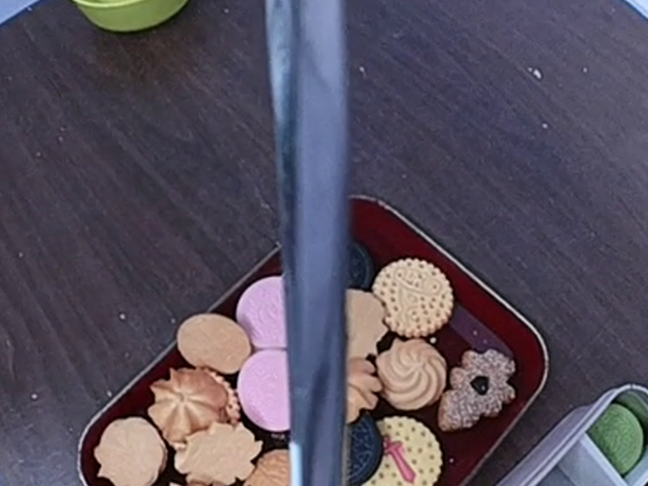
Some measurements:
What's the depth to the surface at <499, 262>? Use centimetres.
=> 36.6
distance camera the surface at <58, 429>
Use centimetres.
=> 31.0
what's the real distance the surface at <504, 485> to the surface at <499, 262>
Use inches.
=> 5.6
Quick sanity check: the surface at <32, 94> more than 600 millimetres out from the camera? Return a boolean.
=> False
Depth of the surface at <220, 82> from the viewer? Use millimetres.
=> 431
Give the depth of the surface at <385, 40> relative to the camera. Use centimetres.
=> 45.5
